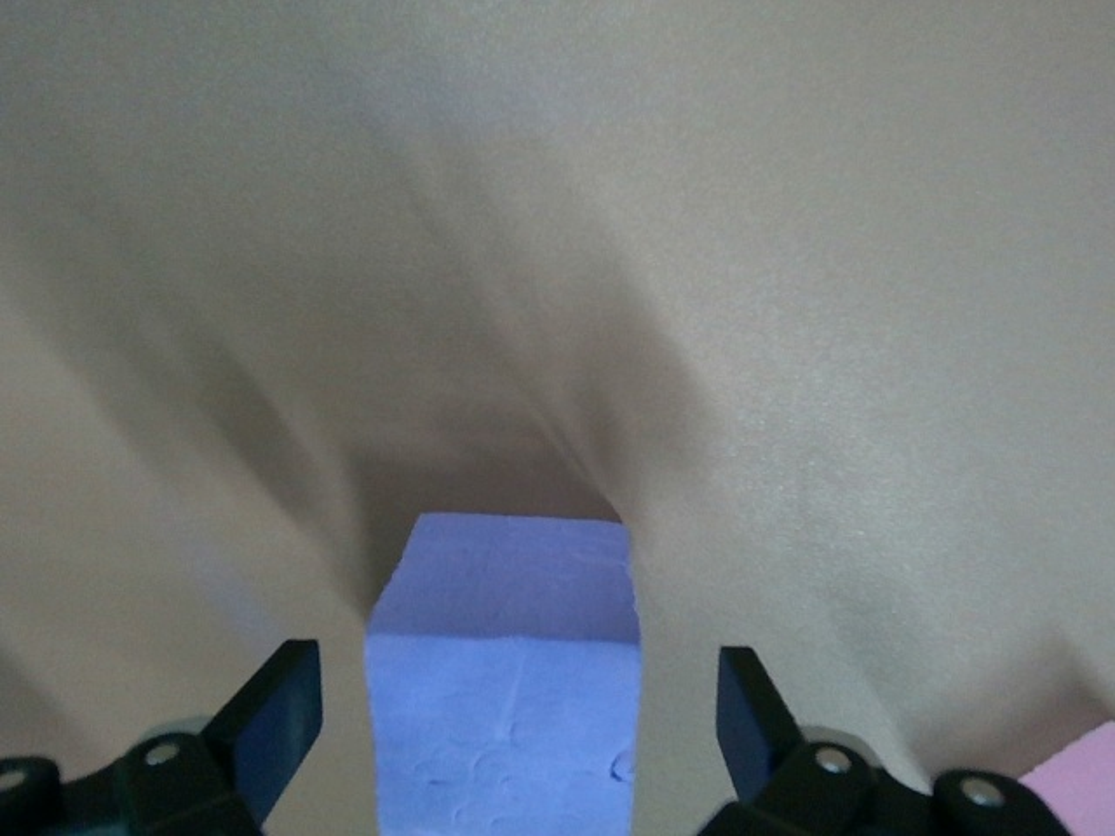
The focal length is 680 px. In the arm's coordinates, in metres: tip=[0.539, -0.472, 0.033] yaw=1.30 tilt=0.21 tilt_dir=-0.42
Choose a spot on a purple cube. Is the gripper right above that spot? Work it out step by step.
Purple cube: pixel (504, 671)
Spot straight below the gripper: (520, 680)
Gap right in the image ~ -0.001 m
Gap up in the image ~ 0.017 m
Image right, in the arm's axes = (cos(yaw), sin(yaw)) = (cos(1.30), sin(1.30)) = (0.267, 0.964)
Image up, in the arm's axes = (-sin(yaw), cos(yaw)) = (-0.964, 0.267)
Move = gap right * image right + gap up * image up = -0.001 * (0.267, 0.964) + 0.017 * (-0.964, 0.267) = (-0.017, 0.004) m
New position = tip + move = (0.539, -0.472) + (-0.017, 0.004) = (0.522, -0.468) m
Distance to move = sqrt((-0.017)**2 + 0.004**2) = 0.017 m
Lined up (within 0.02 m)? 0.017 < 0.02, so yes
